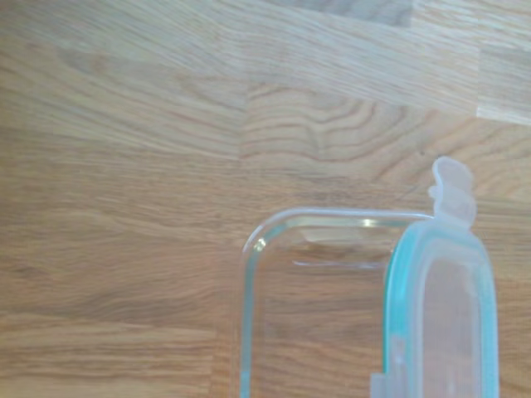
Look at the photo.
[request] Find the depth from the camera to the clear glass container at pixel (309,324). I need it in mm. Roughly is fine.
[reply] 298 mm
